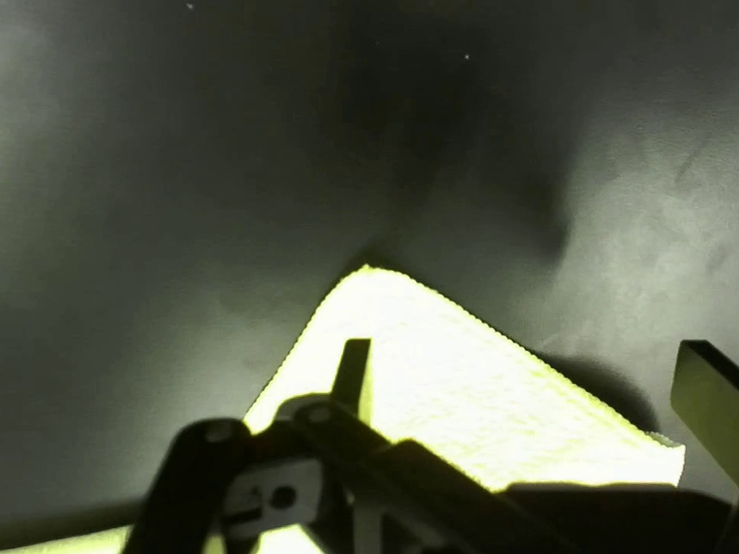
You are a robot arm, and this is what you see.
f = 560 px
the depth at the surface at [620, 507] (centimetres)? 8.8 centimetres.
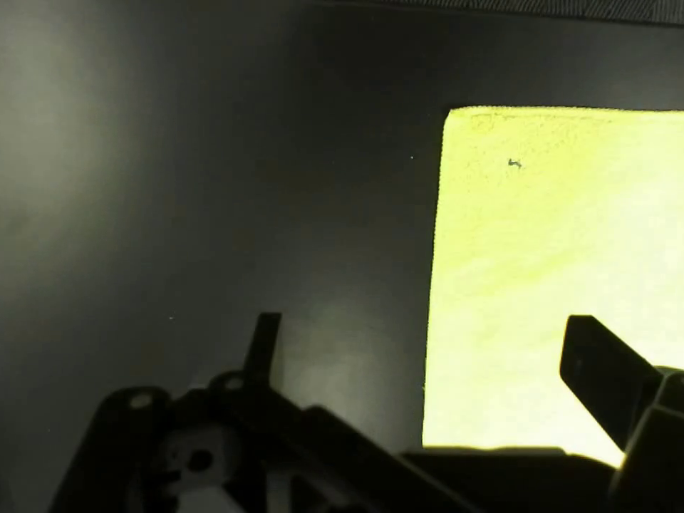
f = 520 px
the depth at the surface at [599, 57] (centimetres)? 32.0 centimetres.
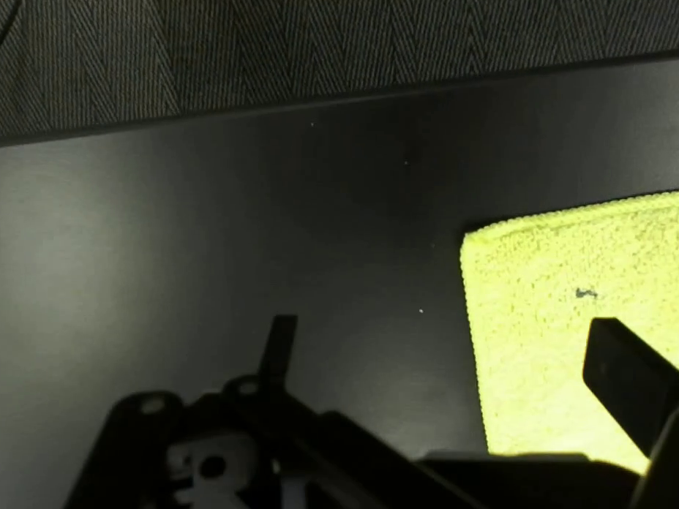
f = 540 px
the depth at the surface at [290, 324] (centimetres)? 14.9 centimetres.
